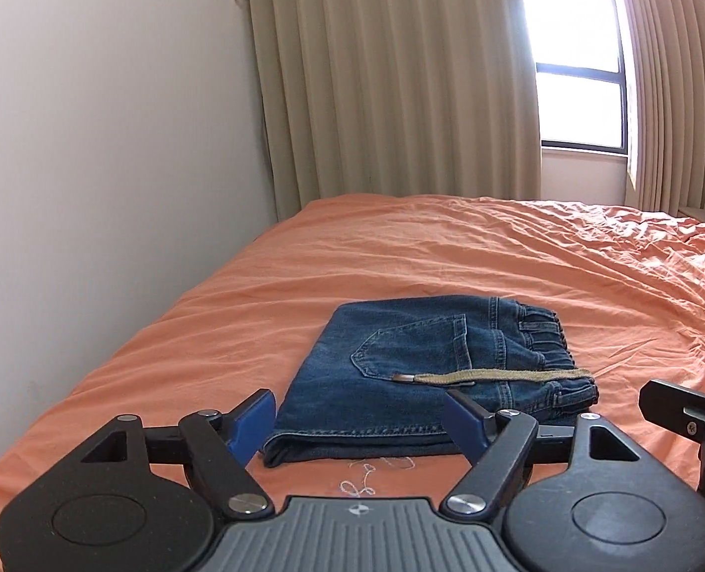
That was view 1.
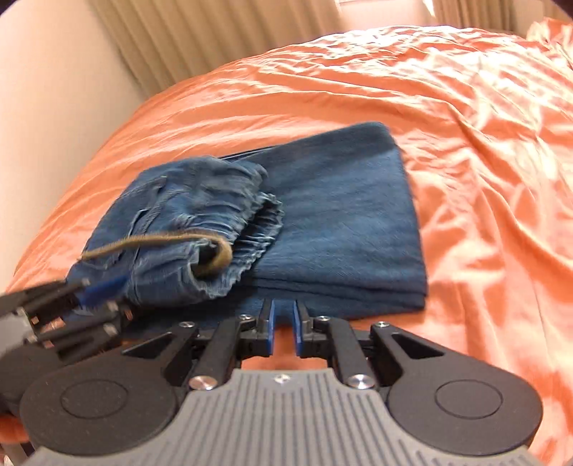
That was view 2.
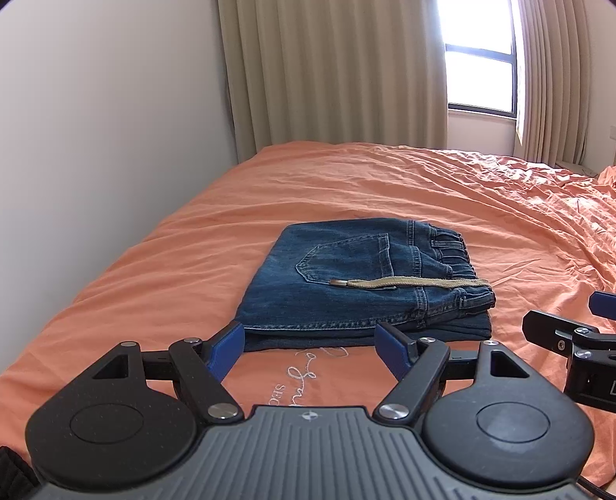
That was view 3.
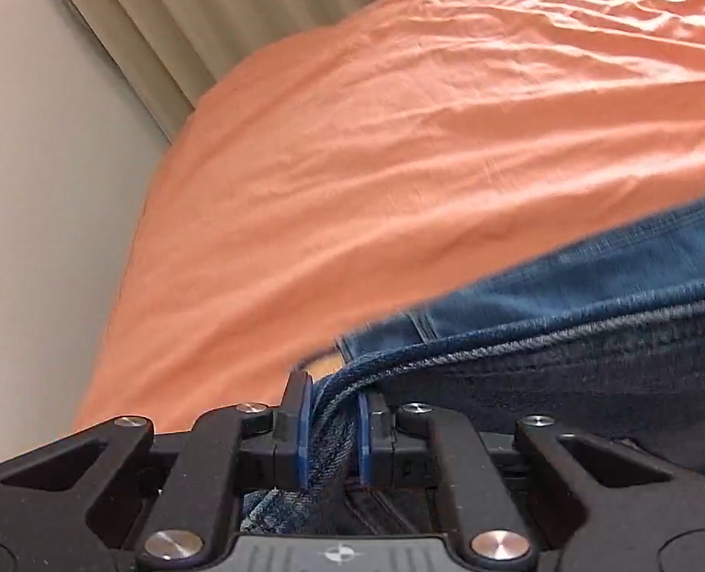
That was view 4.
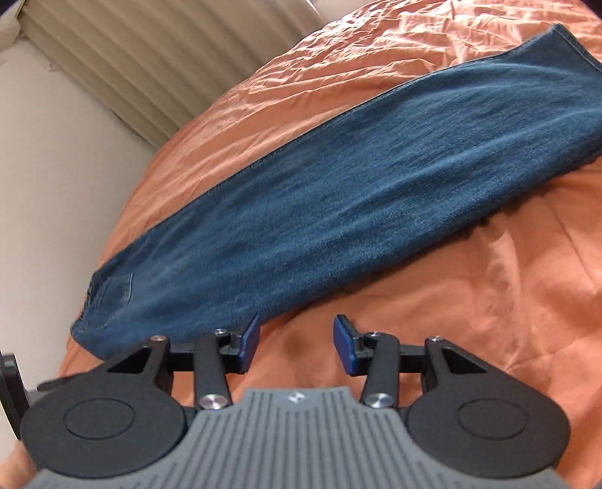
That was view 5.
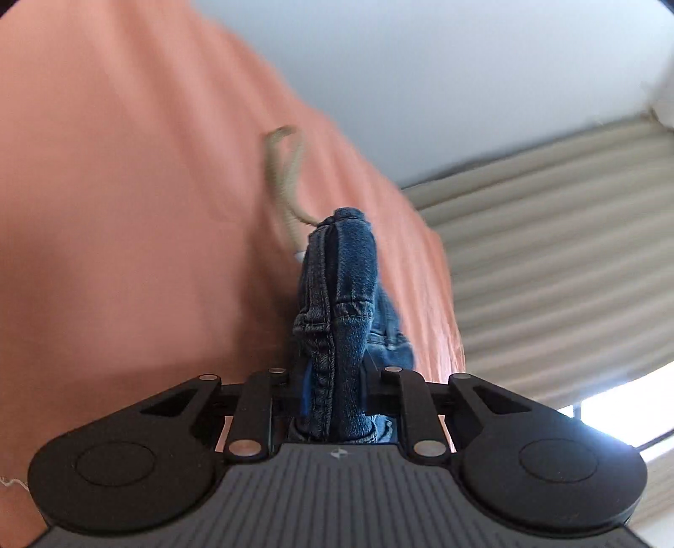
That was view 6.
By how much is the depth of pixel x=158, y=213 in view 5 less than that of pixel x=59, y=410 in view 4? 48.3 centimetres
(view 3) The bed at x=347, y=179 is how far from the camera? about 78.5 centimetres
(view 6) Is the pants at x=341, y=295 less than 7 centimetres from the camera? no
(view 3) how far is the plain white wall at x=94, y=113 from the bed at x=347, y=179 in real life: about 92.4 centimetres
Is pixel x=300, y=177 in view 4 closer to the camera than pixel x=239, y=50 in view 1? yes
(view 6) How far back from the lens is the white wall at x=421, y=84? about 85.3 centimetres
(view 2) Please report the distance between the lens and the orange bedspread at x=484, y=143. about 21.7 centimetres
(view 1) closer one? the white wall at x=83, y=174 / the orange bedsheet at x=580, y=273 the orange bedsheet
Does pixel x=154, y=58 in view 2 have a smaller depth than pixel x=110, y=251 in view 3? no
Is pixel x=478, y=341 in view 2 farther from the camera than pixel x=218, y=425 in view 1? yes
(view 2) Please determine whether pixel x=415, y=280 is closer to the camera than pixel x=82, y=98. yes
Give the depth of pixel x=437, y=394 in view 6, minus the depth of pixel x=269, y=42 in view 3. -137.3 centimetres
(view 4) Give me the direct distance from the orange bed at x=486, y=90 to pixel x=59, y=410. about 99.8 centimetres
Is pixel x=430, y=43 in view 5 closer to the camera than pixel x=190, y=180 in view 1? yes
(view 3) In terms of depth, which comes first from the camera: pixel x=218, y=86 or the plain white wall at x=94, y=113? the plain white wall at x=94, y=113
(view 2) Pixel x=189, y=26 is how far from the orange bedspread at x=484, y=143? about 168.4 centimetres
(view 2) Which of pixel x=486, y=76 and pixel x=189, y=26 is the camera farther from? pixel x=189, y=26
